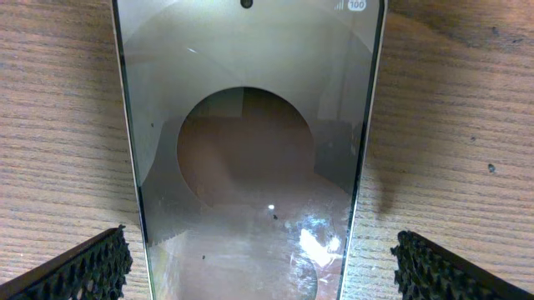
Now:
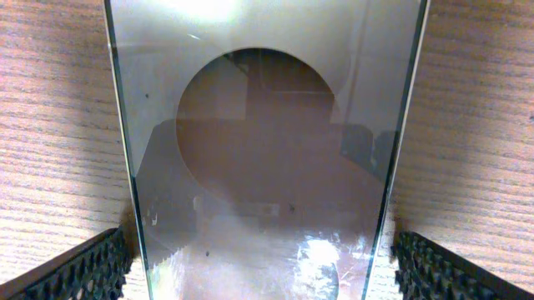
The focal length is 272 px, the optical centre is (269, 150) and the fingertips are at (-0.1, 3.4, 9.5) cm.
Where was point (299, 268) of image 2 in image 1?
[283, 268]
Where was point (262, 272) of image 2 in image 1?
[251, 271]
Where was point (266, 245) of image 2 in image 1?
[254, 248]
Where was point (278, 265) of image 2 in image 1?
[265, 265]
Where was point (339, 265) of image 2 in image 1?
[317, 265]
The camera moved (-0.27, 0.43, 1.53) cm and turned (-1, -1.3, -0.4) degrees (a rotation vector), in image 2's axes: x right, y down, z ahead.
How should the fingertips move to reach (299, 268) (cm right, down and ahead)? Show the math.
Match in image 1: (283, 268)
Lens distortion: small, but there's too little parallax to triangulate reliably
Depth ≈ 9.5 cm
Right of the camera = (x − centre x) × depth / focal length = (299 − 269) × 9.5 / 272 = 1.0 cm
Down from the camera = (y − centre y) × depth / focal length = (268 − 150) × 9.5 / 272 = 4.1 cm
From the fingertips = (right, down, depth) − fingertips = (1.0, 4.1, 9.5) − (-0.1, 3.4, 9.5) = (1.1, 0.7, 0.0) cm
Would the fingertips close on that exact spot? yes
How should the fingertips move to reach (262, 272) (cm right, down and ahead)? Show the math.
Match in image 1: (251, 271)
Lens distortion: small
Without the rotation = (251, 271) rotated by (1, 1.3, 0.4) degrees = (256, 265)
Parallax in y = 265 − 272 = -7 px, too small to triangulate
Depth ≈ 9.6 cm
Right of the camera = (x − centre x) × depth / focal length = (262 − 269) × 9.6 / 272 = -0.2 cm
Down from the camera = (y − centre y) × depth / focal length = (272 − 150) × 9.6 / 272 = 4.3 cm
From the fingertips = (right, down, depth) − fingertips = (-0.2, 4.3, 9.6) − (-0.1, 3.4, 9.5) = (-0.1, 0.9, 0.1) cm
Would the fingertips close on that exact spot? yes
